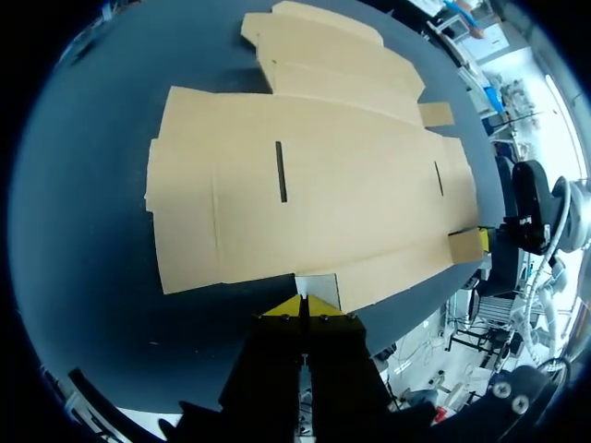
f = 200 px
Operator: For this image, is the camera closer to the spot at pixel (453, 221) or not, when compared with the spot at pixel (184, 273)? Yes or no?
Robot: no
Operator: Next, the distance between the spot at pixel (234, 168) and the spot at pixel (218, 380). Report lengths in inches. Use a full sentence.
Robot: The real-world distance between the spot at pixel (234, 168) and the spot at pixel (218, 380) is approximately 6.1 inches.
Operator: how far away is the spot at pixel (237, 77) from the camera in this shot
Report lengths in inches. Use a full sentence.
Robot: Looking through the camera, the spot at pixel (237, 77) is about 4.7 inches away.
